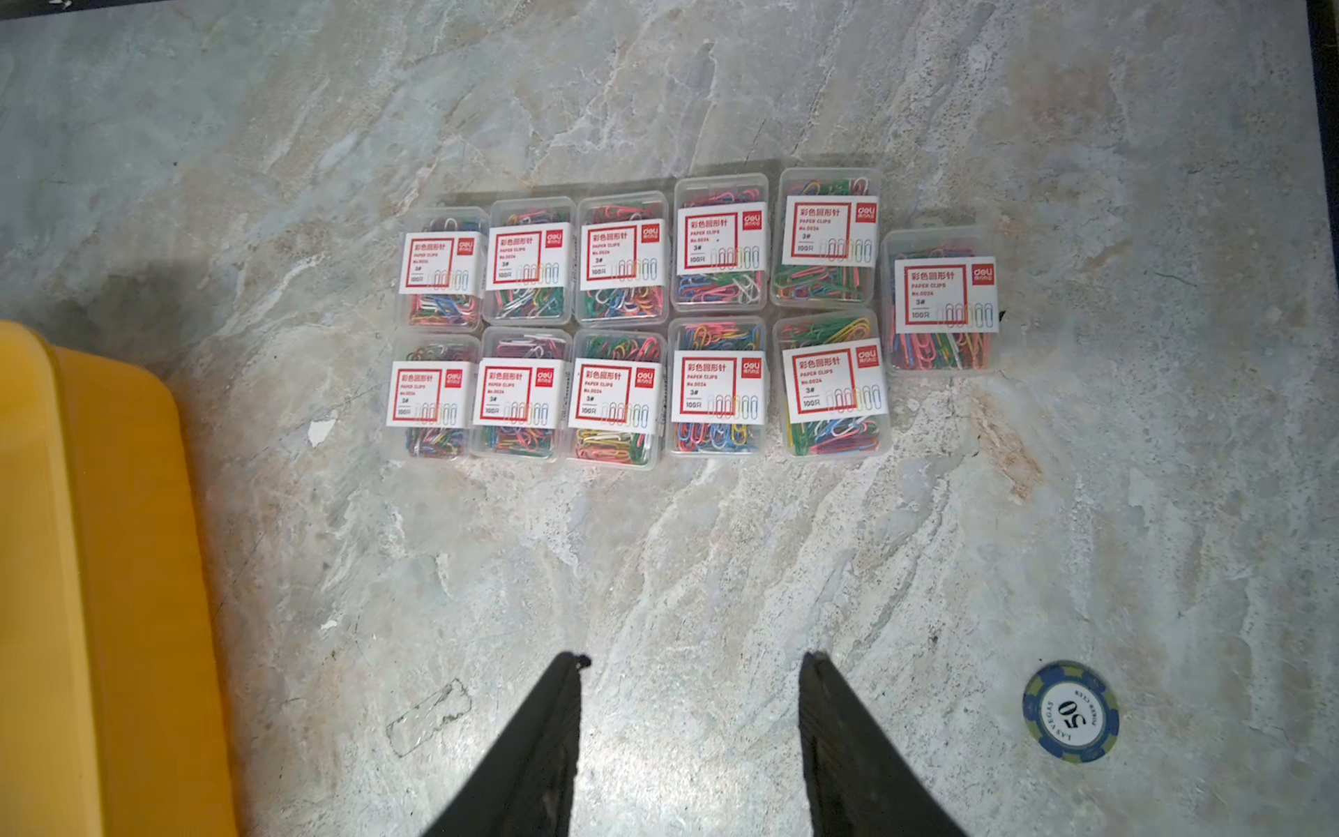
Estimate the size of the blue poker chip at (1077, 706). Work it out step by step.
True size ≈ 4.2 cm
Edge pixels: (1041, 746), (1102, 679)
Size in pixels = √((1102 − 1041)² + (746 − 679)²) = 91 px
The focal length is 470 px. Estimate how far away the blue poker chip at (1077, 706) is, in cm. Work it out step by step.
Distance = focal length × true size / size in pixels = 470 × 4.2 / 91 = 21.7 cm
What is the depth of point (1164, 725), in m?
0.220
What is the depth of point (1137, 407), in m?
0.237
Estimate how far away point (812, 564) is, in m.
0.251
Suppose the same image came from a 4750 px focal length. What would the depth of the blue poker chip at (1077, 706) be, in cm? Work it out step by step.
Distance = focal length × true size / size in pixels = 4750 × 4.2 / 91 = 219.2 cm
